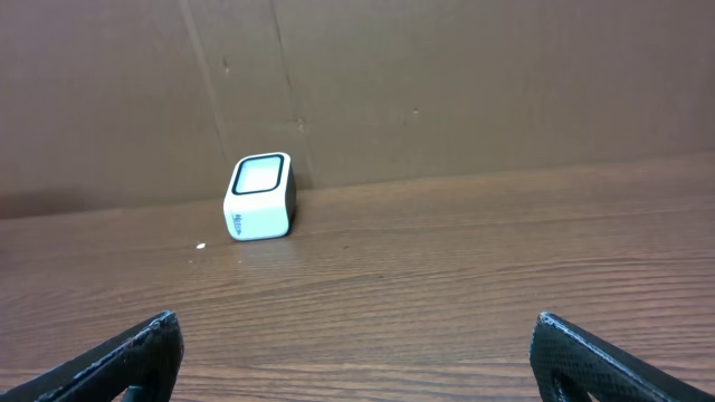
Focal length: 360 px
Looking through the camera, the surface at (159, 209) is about 688 millimeters away.
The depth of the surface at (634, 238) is 398 millimeters.
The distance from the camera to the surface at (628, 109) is 545 millimeters.
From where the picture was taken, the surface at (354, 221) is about 531 millimeters away.
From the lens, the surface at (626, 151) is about 572 millimeters away.
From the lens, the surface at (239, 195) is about 512 millimeters away.
